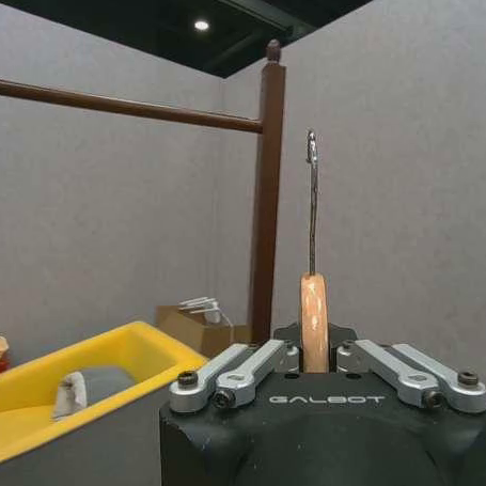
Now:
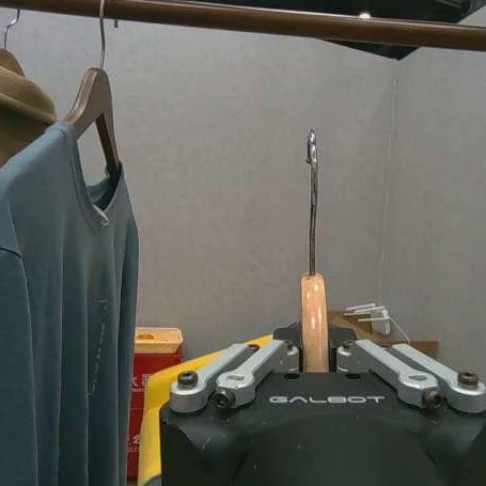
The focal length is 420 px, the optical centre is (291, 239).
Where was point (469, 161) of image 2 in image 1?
hidden
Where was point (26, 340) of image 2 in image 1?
out of view
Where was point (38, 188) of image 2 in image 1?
out of view
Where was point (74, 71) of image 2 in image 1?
out of view
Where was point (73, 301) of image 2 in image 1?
out of view
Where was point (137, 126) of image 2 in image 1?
out of view
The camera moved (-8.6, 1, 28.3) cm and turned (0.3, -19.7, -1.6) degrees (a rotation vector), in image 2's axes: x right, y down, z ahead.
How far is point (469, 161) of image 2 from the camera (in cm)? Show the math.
In image 1: hidden, so can't triangulate
Depth by eye ≈ 143.5 cm
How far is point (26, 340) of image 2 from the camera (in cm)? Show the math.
In image 1: out of view, so can't triangulate
Depth by eye ≈ 24.4 cm
